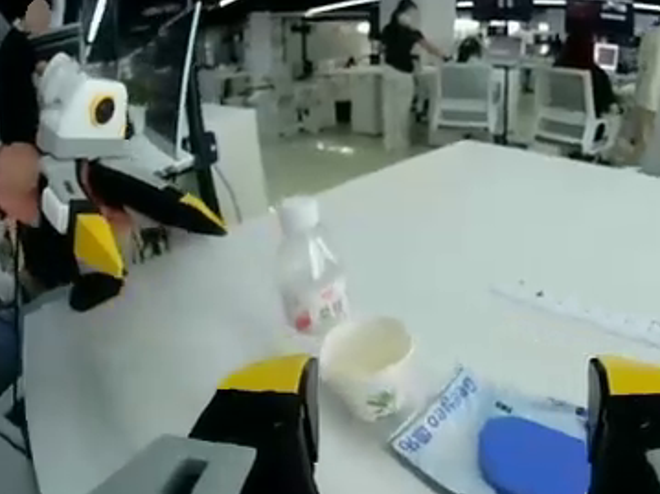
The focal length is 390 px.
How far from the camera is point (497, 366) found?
341 mm

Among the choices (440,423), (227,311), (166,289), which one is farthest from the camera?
(166,289)

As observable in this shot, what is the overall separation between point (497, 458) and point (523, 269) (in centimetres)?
29.9

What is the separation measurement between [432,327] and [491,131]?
2.743 metres

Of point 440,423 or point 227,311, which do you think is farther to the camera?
point 227,311

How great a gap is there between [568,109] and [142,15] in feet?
17.110

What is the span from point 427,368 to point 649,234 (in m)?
0.449

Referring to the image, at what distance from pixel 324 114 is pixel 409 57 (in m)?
1.698

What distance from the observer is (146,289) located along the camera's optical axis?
1.791 feet

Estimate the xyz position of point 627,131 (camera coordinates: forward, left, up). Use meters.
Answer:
(2.031, -2.038, 0.771)

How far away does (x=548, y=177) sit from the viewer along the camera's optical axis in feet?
2.453

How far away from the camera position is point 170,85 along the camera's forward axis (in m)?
0.598

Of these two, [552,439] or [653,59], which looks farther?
[653,59]

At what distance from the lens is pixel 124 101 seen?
11.05 inches

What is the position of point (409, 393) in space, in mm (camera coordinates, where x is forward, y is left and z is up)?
(336, -64, -136)

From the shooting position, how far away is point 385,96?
3514mm

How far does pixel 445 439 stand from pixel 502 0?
3598 millimetres

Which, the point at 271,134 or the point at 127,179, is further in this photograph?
the point at 271,134

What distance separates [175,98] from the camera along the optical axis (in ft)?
1.870

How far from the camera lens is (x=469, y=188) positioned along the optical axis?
0.744 m

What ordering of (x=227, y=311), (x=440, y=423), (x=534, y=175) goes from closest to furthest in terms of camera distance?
(x=440, y=423)
(x=227, y=311)
(x=534, y=175)

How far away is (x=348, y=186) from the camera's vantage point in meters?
0.829

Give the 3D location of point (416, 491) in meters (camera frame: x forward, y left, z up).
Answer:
(0.248, -0.049, -0.187)
